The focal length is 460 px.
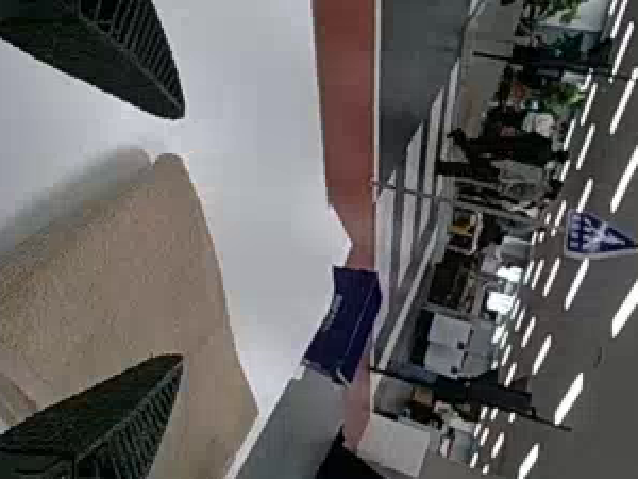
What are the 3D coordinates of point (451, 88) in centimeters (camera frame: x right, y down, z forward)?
(164.2, -186.5, 551.8)

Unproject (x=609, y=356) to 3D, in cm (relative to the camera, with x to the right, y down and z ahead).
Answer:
(324.0, 131.2, 481.1)

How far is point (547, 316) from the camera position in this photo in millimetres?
7403

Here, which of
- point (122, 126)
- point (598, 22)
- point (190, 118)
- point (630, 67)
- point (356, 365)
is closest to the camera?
point (122, 126)

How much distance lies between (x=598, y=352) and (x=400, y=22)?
14.288 feet

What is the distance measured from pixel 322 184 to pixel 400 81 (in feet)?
10.633

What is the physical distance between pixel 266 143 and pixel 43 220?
25.3cm

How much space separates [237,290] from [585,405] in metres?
5.880

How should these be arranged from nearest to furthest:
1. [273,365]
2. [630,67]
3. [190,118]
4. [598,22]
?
[190,118] < [273,365] < [630,67] < [598,22]

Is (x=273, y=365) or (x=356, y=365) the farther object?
(x=356, y=365)

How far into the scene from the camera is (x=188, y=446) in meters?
0.478

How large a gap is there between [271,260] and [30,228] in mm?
321

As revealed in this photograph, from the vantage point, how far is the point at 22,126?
10.42 inches

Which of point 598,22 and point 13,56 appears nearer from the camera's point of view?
point 13,56

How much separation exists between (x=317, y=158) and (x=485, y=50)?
280.29 inches

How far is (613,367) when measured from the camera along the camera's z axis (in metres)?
4.639

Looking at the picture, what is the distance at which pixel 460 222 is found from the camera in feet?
27.464

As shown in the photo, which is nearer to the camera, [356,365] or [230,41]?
[230,41]

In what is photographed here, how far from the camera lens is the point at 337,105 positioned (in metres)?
3.058

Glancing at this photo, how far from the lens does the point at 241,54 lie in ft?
1.379

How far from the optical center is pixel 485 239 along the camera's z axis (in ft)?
27.859

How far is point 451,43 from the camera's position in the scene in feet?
16.190

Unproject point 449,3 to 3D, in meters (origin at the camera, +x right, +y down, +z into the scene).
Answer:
(1.303, -2.355, 4.436)
